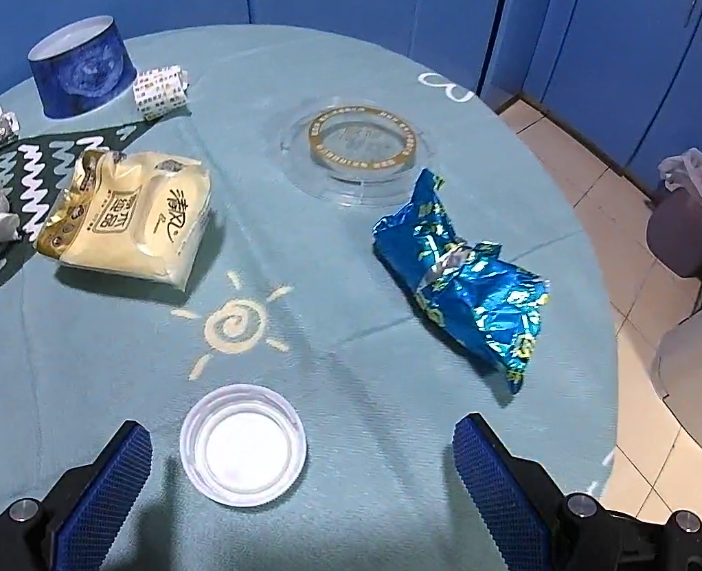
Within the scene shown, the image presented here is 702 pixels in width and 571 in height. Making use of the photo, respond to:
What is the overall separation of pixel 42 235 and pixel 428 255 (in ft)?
0.54

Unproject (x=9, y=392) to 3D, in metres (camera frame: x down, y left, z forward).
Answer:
(0.044, 0.143, 0.131)

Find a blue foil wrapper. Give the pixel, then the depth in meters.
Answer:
[468, 286], 0.147 meters

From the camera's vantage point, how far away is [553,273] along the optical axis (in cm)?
18.2

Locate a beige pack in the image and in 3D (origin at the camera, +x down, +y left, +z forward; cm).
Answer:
(134, 218), at (-2.8, 8.7, 15.4)

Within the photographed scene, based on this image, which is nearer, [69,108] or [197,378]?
[197,378]

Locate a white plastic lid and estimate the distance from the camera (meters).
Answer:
(242,444), 0.126 meters

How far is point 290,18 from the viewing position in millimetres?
539

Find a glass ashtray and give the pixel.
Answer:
[361, 149]

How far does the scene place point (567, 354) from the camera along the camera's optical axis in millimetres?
161

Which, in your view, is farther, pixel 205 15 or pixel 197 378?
pixel 205 15

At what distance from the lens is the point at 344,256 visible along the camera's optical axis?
18.0 centimetres

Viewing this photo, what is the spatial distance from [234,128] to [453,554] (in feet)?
0.77

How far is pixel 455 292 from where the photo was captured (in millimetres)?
147

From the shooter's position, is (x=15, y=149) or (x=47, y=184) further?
(x=15, y=149)

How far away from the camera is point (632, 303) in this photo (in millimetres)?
934

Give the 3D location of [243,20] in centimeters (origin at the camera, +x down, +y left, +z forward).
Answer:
(-36.9, 13.7, 48.9)

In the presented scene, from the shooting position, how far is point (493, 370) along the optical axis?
15.5 centimetres

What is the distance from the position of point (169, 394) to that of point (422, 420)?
0.302ft

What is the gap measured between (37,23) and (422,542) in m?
0.54

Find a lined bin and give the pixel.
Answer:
(698, 218)

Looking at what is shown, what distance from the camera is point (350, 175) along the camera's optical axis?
0.21 meters
